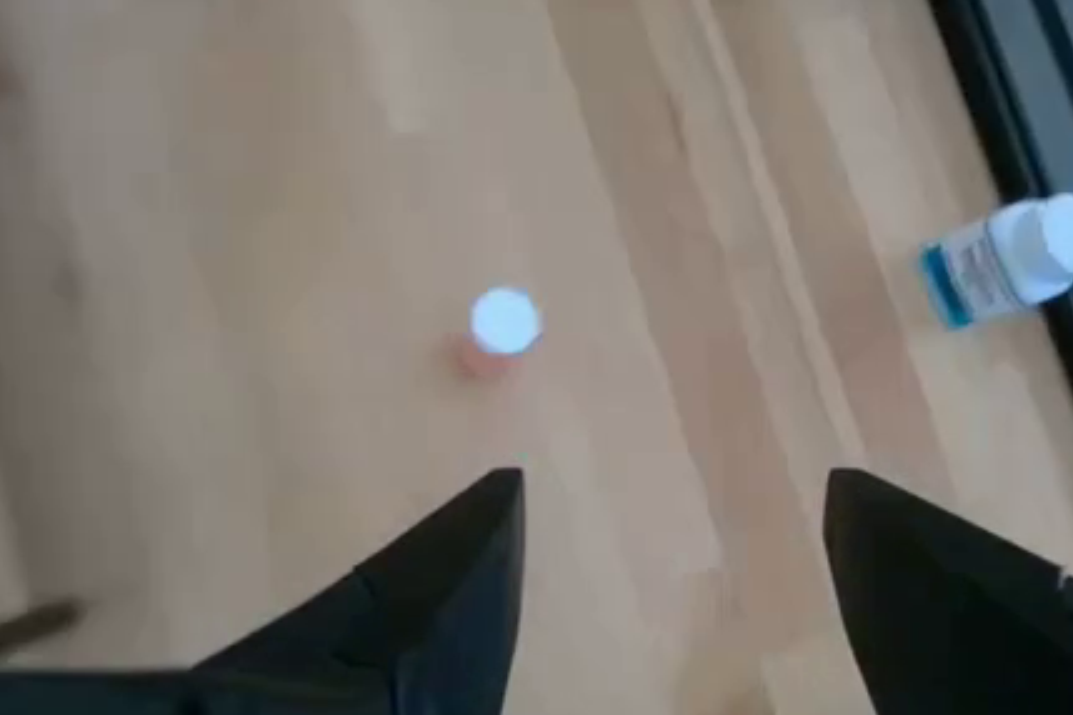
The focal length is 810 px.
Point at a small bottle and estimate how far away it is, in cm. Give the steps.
Location: (1014, 258)
Endpoints: (995, 211), (1037, 302)
Apparent size = √((1037 - 995)² + (302 - 211)²) = 100 px
Real size ≈ 5.0 cm
Distance = focal length · real size / apparent size = 810 · 5.0 / 100 = 40.5 cm
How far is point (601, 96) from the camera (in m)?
0.414
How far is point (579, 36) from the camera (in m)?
0.416
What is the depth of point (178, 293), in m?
0.336
